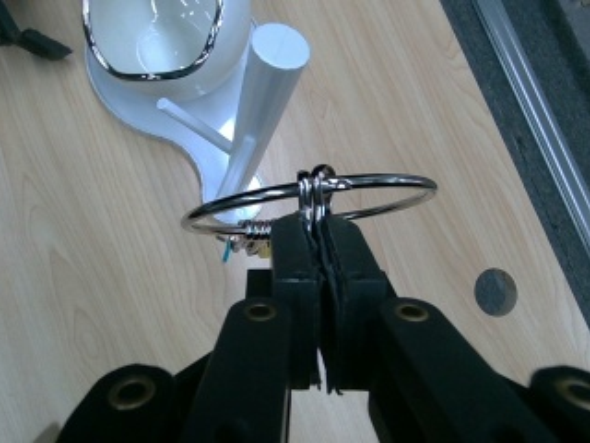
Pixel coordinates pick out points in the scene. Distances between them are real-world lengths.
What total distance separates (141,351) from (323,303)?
30.0cm

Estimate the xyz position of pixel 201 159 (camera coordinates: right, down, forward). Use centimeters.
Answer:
(-8.6, -5.7, 36.3)

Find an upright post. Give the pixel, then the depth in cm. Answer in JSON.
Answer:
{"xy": [270, 83], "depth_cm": 13.5}

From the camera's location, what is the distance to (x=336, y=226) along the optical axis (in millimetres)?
106

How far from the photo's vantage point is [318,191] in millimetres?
119

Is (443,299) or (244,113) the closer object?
(244,113)

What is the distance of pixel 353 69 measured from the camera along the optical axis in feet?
1.383

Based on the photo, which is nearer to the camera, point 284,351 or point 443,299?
point 284,351

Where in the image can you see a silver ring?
(305, 194)

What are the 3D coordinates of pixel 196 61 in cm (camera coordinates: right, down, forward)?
(-7.2, -11.7, 28.9)

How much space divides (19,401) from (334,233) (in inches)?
13.73

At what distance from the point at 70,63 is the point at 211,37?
0.548ft

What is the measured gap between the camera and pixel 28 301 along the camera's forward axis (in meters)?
0.324

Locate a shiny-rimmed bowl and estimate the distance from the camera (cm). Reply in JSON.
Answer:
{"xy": [153, 35], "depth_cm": 35.6}

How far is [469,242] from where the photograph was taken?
0.423 meters

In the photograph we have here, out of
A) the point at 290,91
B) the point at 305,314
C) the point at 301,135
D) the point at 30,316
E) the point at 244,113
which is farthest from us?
the point at 301,135

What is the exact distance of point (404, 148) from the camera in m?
0.422

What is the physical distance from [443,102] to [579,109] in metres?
1.091

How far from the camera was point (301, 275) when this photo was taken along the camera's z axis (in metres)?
0.082

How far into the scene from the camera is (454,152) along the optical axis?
1.425ft
